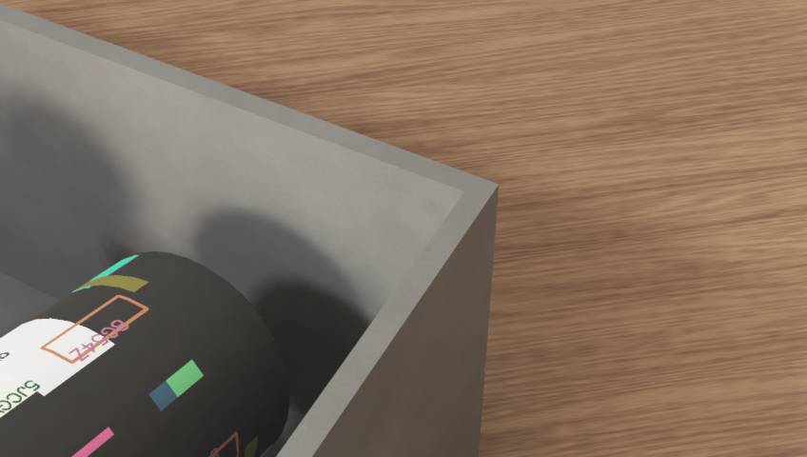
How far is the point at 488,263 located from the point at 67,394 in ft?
0.430

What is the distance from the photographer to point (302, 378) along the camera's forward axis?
0.442m

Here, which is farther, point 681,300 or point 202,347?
point 681,300

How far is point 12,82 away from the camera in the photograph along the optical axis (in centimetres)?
40.1

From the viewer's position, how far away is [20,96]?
405mm

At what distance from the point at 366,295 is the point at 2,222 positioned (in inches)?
7.73

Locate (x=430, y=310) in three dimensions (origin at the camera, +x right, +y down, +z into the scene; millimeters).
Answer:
(8, 23, 303)

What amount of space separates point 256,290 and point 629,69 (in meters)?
0.303

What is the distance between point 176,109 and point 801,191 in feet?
1.113

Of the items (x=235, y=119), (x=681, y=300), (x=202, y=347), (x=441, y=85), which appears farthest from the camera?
(x=441, y=85)

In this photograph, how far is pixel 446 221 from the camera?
0.310m

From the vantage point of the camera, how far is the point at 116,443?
288 millimetres

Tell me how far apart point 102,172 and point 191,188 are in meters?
0.045

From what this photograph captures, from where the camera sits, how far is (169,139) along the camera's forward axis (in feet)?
1.230

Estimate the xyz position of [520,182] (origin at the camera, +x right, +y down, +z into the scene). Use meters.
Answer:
(0.060, -0.024, 0.562)

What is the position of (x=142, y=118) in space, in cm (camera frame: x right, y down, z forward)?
(-9.0, -3.8, 37.5)

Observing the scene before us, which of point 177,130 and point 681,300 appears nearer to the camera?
point 177,130

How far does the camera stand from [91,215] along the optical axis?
1.438 ft

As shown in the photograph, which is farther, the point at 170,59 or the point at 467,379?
the point at 170,59

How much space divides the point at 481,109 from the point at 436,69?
42 mm

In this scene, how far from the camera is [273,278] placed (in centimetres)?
40.2

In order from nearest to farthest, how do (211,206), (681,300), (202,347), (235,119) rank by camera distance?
(202,347)
(235,119)
(211,206)
(681,300)

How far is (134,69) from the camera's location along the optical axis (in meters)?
0.358
